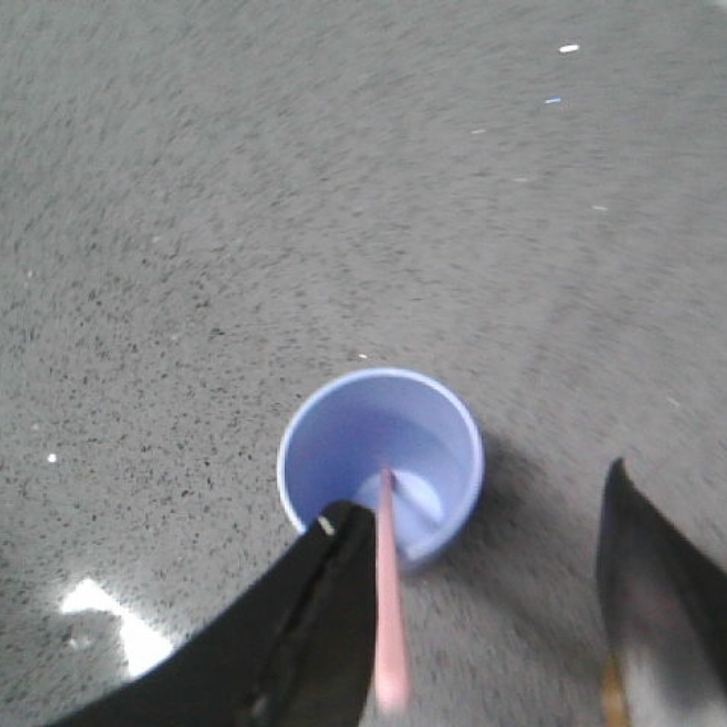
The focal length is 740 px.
Q1. Where is the pale pink chopstick left-right relative to the gripper fingers, and how far?
A1. left by 2.1 centimetres

Q2. In the direction the fingers point, how far is the pale pink chopstick ahead of the jaws?
A2. 3.8 centimetres

Q3. In the end effector's frame, where vertically is the pale pink chopstick compared with the gripper's line of pointing?
A3. down by 6.1 centimetres

